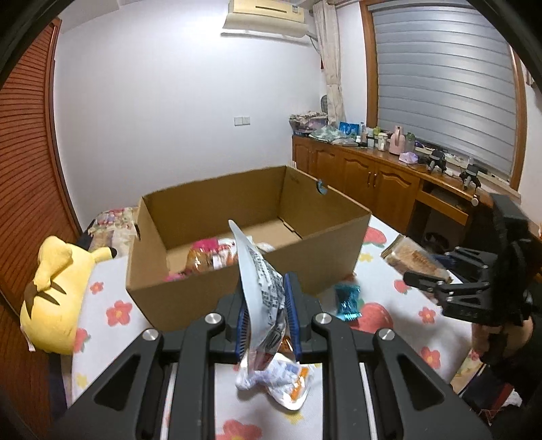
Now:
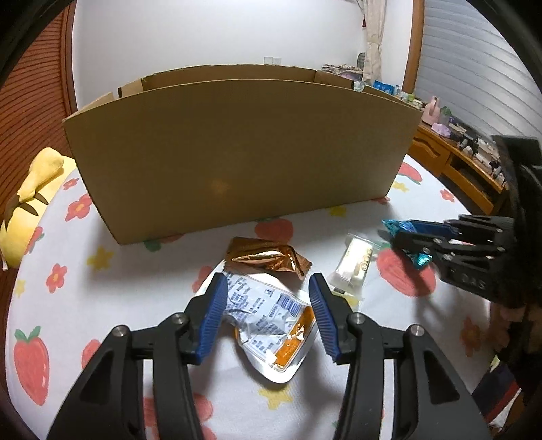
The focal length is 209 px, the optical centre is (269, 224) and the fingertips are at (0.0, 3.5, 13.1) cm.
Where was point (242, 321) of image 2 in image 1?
[268, 382]
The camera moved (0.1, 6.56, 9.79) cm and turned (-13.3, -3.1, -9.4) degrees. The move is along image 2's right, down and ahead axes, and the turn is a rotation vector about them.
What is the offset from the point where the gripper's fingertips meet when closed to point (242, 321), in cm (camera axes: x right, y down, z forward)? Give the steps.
In image 1: (268, 382)
Lens distortion: too large to triangulate
Estimated depth ≈ 11.1 cm
Right of the camera ≈ -1.6 cm
Down from the camera ≈ 5.6 cm
From the fingertips = (right, down, depth) - fingertips = (-1.6, 5.6, 11.1) - (0.0, 3.5, 13.1) = (-1.6, 2.1, -2.0) cm
Between the fingers? maybe
